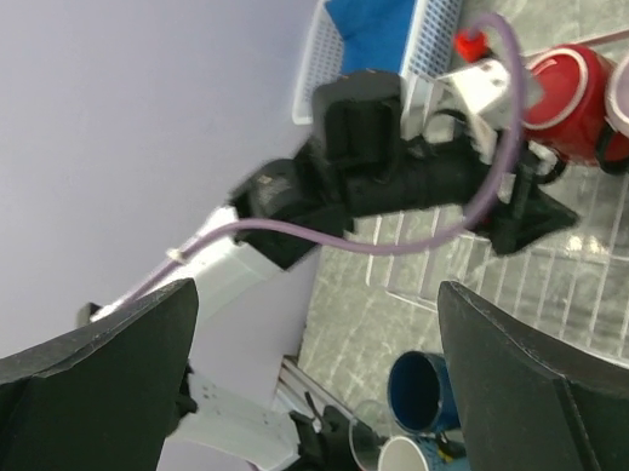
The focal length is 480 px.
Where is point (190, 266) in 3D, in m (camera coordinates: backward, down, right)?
(-0.408, 0.027, -0.105)

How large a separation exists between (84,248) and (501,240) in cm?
66.4

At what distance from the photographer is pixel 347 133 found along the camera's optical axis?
0.353 m

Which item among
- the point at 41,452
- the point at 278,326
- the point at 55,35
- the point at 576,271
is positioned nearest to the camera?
the point at 41,452

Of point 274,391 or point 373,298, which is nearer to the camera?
point 373,298

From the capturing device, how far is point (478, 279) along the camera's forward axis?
0.583 metres

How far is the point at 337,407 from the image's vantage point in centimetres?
78.6

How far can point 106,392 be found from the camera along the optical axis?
93 mm

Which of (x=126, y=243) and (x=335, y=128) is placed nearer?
(x=335, y=128)

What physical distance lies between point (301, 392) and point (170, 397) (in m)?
0.809

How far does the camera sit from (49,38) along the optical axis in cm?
73.4

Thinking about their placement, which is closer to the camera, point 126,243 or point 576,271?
point 576,271

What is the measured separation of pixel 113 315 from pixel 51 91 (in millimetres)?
767

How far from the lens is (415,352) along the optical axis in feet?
1.766

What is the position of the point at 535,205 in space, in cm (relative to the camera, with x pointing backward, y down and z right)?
(-38.0, -2.5, 18.0)

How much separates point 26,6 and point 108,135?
0.213m

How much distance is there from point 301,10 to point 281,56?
0.100 m

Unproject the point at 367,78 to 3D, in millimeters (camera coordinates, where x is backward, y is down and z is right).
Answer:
(-354, -118, 40)

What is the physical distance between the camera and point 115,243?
2.658 ft

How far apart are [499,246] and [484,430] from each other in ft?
1.053

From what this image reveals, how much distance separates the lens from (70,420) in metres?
0.081

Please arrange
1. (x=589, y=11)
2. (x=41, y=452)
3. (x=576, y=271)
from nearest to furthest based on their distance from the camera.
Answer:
(x=41, y=452) → (x=576, y=271) → (x=589, y=11)

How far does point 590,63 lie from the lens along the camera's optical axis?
0.361 meters
